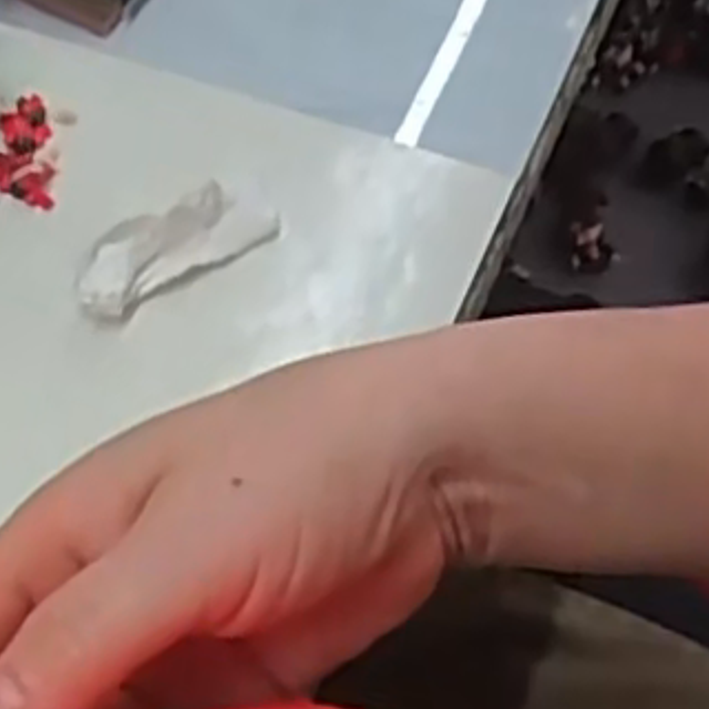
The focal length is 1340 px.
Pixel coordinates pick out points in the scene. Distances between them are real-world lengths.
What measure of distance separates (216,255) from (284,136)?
2.03 inches

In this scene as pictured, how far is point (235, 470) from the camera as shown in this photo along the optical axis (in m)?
0.265

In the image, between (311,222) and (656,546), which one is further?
(311,222)

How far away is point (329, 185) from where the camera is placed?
0.415 metres

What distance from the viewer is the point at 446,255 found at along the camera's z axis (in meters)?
0.414

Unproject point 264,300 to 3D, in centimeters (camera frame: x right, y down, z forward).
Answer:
(-2.7, -1.6, 39.8)

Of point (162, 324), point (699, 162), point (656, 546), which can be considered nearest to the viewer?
point (656, 546)

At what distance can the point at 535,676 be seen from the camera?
51.4 centimetres

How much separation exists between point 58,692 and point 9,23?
0.281 metres

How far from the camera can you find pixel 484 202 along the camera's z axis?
1.387 ft

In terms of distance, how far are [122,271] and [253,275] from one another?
0.040 m

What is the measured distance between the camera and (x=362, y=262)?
0.406 meters

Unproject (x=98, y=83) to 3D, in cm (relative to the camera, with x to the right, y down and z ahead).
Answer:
(-8.5, -9.0, 43.9)

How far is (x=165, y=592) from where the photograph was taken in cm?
25.3

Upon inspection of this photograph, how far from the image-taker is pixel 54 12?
0.457m

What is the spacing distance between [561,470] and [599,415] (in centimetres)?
1.5

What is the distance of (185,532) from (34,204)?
0.613 ft

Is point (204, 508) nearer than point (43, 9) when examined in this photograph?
Yes

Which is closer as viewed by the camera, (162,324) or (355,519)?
(355,519)

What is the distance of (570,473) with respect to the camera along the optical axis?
30.1 cm

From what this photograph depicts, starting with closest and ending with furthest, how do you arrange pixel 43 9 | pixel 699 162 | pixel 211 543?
pixel 211 543 < pixel 43 9 < pixel 699 162

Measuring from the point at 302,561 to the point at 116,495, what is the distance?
0.135 ft

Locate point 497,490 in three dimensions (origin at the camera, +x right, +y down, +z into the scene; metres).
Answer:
(0.031, 0.030, 0.298)
